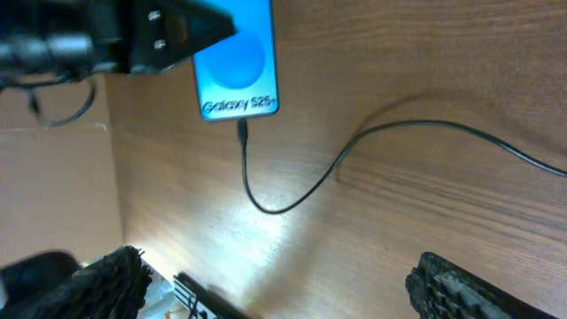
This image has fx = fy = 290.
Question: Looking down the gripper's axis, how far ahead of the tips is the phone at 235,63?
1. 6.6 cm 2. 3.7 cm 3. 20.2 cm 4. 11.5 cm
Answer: 3

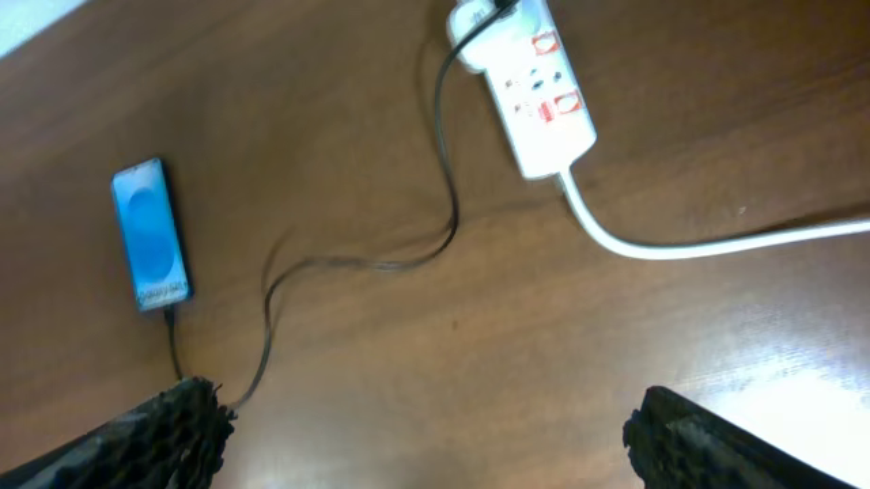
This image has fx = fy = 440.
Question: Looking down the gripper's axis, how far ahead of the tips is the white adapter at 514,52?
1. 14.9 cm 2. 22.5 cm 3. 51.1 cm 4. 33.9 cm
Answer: 4

